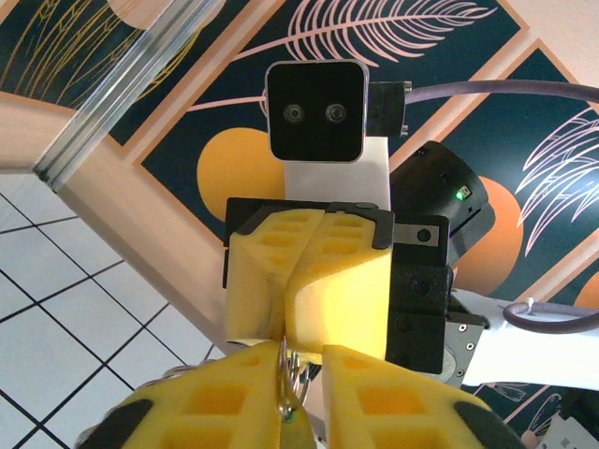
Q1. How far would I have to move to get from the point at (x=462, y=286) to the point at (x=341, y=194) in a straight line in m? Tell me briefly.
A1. About 0.584 meters apart.

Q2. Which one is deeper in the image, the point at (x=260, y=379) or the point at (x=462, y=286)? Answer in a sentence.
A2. The point at (x=462, y=286) is further away.

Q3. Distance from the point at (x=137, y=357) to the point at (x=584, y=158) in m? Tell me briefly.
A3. Straight line: 0.767 meters.

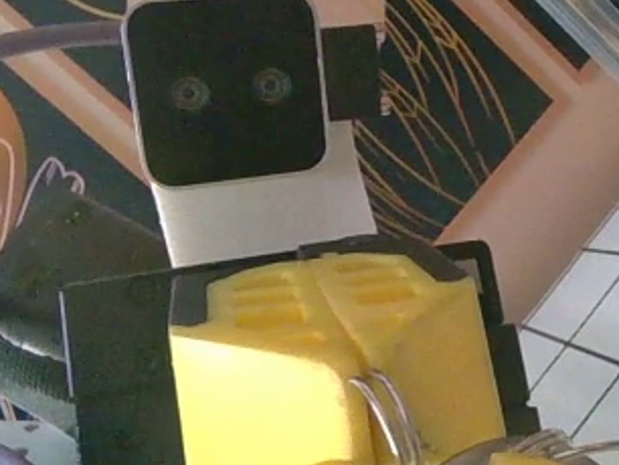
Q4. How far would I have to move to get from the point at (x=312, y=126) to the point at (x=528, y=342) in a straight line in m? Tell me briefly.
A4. About 0.609 meters apart.

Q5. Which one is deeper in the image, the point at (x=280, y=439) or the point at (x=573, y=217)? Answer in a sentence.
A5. The point at (x=573, y=217) is further away.

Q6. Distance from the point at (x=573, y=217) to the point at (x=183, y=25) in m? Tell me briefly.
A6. Straight line: 0.736 meters.

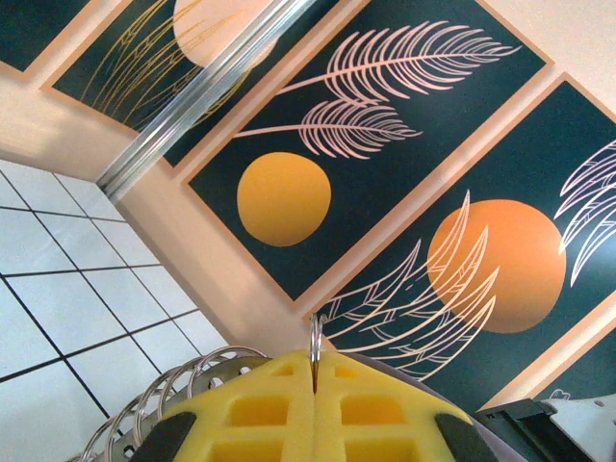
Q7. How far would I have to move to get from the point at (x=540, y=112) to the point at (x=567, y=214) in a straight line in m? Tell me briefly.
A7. About 0.181 meters apart.

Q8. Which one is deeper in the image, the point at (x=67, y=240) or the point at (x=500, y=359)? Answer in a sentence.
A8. The point at (x=500, y=359) is further away.

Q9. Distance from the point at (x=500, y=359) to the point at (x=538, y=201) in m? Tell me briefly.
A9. Straight line: 0.278 meters.

